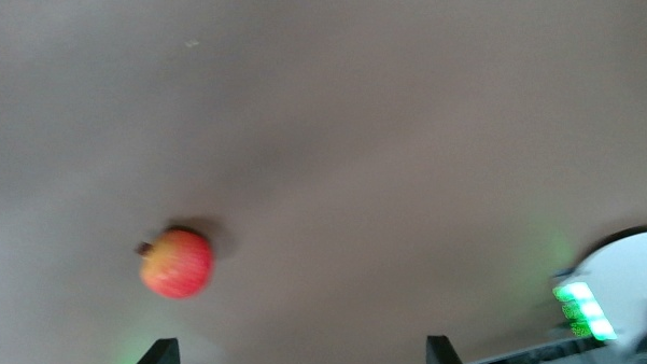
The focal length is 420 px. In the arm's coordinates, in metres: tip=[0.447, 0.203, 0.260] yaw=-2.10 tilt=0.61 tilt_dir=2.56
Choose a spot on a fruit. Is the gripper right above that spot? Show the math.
Fruit: pixel (179, 262)
Spot straight below the gripper: (325, 57)
Offset right in the image ≈ -0.158 m
Offset up in the image ≈ -0.203 m
Image right, in the arm's axes = (cos(yaw), sin(yaw)) = (cos(-2.10), sin(-2.10)) = (-0.505, -0.863)
Image up, in the arm's axes = (-sin(yaw), cos(yaw)) = (0.863, -0.505)
Move = offset right · image right + offset up · image up = -0.158 · (-0.505, -0.863) + (-0.203) · (0.863, -0.505) = (-0.095, 0.239) m
Target = tip + move = (0.447, 0.203) + (-0.095, 0.239) = (0.352, 0.442) m
Length of the move = √((-0.095)² + 0.239²) = 0.257 m
Lined up (within 0.02 m)? 0.257 ≥ 0.02, so no
